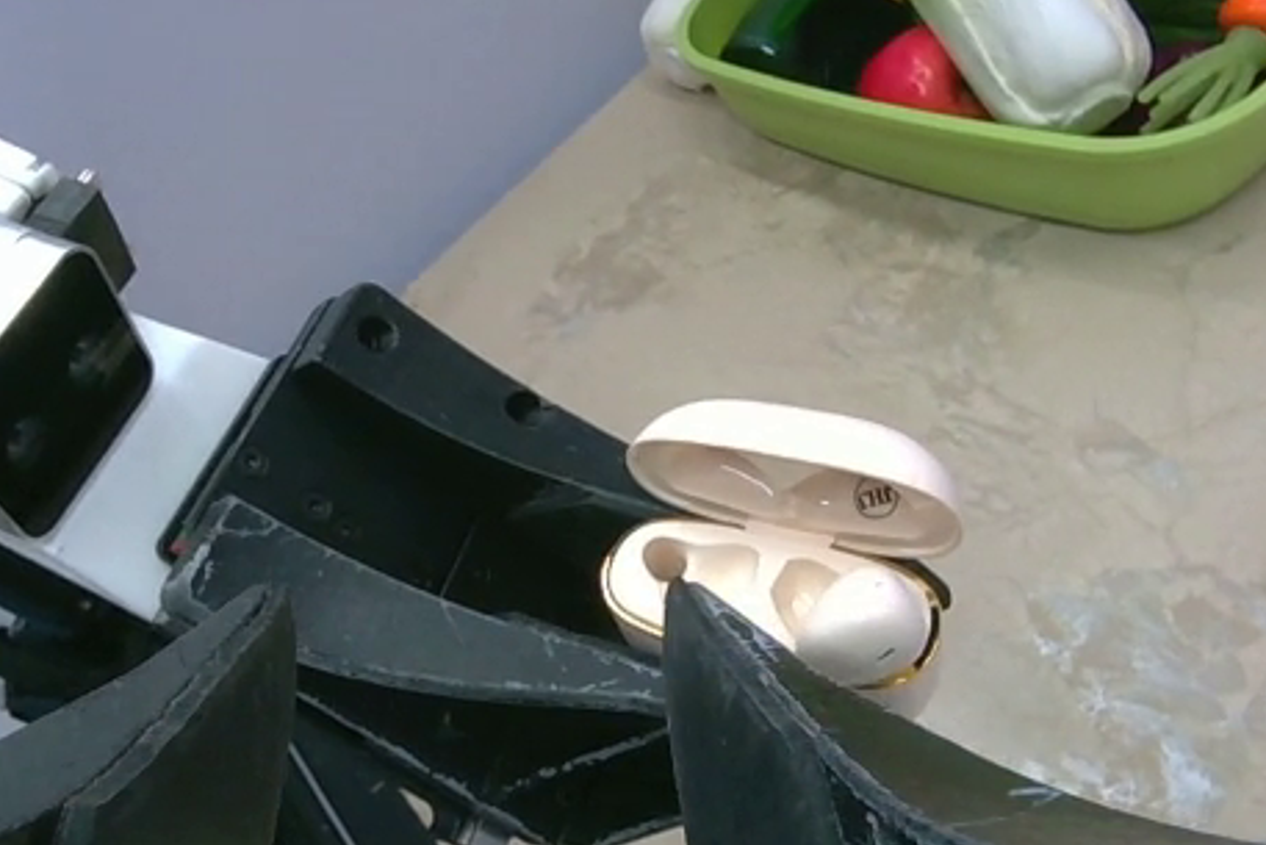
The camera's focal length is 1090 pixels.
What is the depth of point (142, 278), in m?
0.717
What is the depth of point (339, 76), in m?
0.722
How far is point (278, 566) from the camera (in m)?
0.185
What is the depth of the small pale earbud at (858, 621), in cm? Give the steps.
True size ≈ 1.5 cm
Endpoints: (823, 595), (912, 662)
Size in pixels = √((912 − 823)² + (662 − 595)²) = 111 px
Depth = focal length × true size / size in pixels = 1090 × 1.5 / 111 = 14.7 cm
